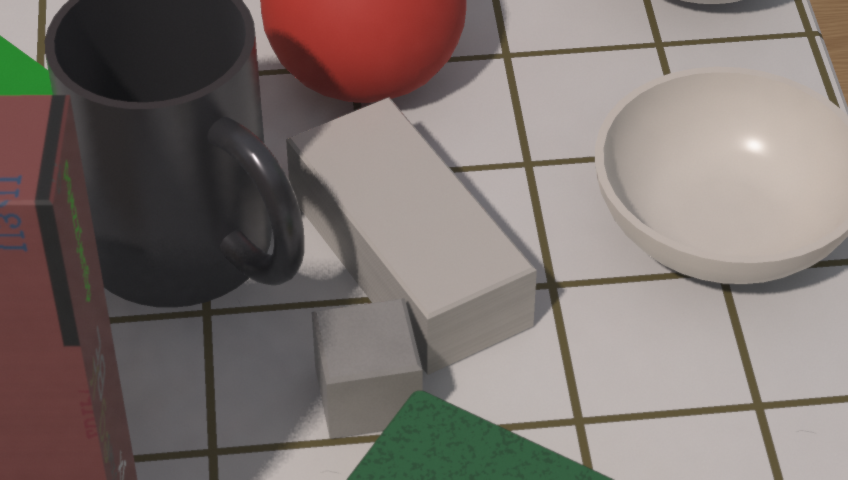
[request] Camera-to-bowl at (727, 173) range?
[reply] 72.8 centimetres.
[request] distance camera the mug at (176, 150)
[reply] 63.7 centimetres.
[request] I'd like the distance from the camera to the point at (238, 175).
[reply] 66.2 centimetres.
[request] Is the block at (412, 232) less than 130 centimetres from the camera? Write 1 for yes and 0 for no.
[reply] 1
[request] camera to the cube at (365, 365) distance pls
[reply] 63.4 centimetres.
[request] Quick one: depth of the point at (344, 260)?
[reply] 69.9 centimetres.
[request] Give me the depth of the point at (99, 127).
[reply] 63.2 centimetres.
